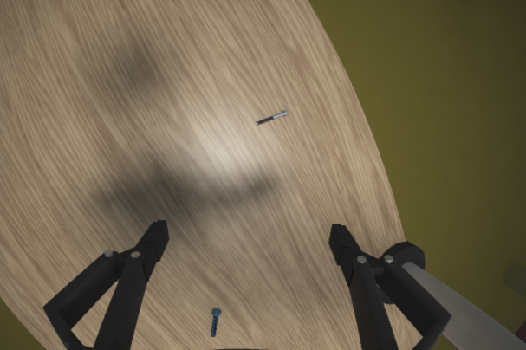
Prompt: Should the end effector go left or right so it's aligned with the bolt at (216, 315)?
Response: left

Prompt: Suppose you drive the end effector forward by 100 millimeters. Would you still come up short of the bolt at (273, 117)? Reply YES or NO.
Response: YES

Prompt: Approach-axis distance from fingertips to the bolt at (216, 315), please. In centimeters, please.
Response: roughly 6.8 centimeters

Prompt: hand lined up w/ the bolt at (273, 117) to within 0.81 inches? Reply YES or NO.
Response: NO

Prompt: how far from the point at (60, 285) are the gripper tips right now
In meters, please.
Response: roughly 0.247 meters

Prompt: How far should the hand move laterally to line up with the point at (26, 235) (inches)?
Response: left 9.6 inches

